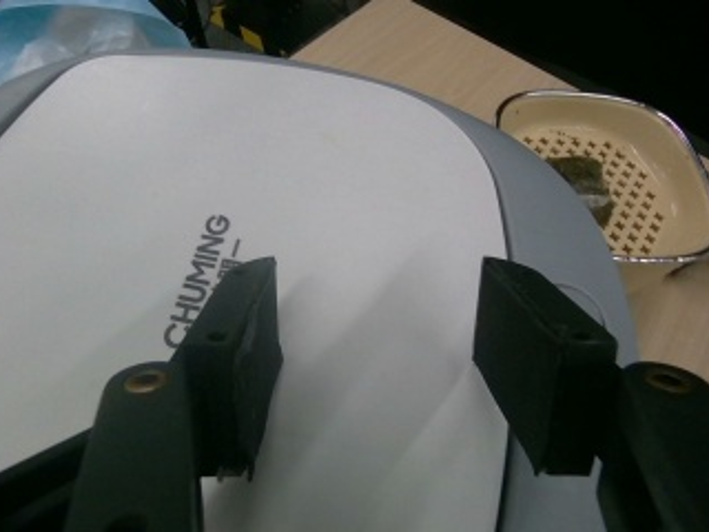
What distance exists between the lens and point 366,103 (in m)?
0.158

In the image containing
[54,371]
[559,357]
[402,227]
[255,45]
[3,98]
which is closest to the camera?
[559,357]

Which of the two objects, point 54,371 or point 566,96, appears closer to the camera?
point 54,371

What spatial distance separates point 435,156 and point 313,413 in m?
0.092

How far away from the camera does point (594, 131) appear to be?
37.1 cm

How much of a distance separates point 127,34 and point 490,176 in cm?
13.1

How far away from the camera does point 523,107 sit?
1.154 ft

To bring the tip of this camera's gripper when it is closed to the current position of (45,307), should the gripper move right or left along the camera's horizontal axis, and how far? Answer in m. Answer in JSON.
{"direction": "left", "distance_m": 0.067}

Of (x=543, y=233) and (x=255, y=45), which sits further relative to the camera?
(x=255, y=45)

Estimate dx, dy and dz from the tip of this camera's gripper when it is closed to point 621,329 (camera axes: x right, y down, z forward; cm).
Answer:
(6.2, 0.8, 0.9)

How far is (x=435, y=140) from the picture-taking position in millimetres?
153

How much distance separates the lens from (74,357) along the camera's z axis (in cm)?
9.1

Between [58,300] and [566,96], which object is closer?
[58,300]

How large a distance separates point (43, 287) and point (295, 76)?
0.339ft

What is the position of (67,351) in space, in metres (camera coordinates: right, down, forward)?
(-0.056, 0.017, 0.092)

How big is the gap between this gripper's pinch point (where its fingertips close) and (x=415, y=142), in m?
0.062

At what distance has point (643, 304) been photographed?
428 mm

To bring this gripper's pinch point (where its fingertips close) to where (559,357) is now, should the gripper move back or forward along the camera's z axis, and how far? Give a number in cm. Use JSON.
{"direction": "back", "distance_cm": 4.7}

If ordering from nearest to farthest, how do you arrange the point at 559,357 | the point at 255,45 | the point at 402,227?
the point at 559,357
the point at 402,227
the point at 255,45

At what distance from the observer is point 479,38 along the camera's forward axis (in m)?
0.586

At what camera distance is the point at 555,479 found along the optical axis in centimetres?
9.5

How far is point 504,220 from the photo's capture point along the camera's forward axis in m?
0.140

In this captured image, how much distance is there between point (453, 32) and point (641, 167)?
1.057 feet

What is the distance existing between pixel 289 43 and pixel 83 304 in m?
1.590

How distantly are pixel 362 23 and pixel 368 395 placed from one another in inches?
22.84

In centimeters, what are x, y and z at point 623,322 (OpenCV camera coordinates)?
(7.1, 1.5, 13.0)

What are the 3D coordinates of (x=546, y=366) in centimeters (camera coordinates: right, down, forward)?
(2.7, 1.4, 7.0)
